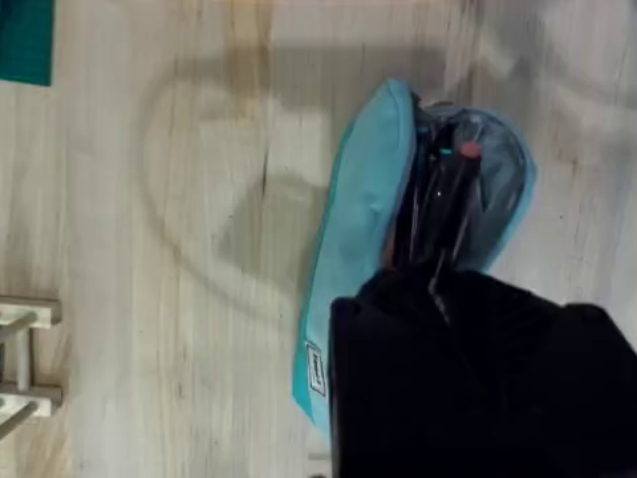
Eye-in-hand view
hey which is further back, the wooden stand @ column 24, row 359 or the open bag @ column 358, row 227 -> the wooden stand
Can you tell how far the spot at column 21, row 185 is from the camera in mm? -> around 340mm
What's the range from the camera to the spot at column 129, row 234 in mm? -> around 344mm
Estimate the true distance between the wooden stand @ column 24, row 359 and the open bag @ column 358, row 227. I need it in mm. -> around 273mm
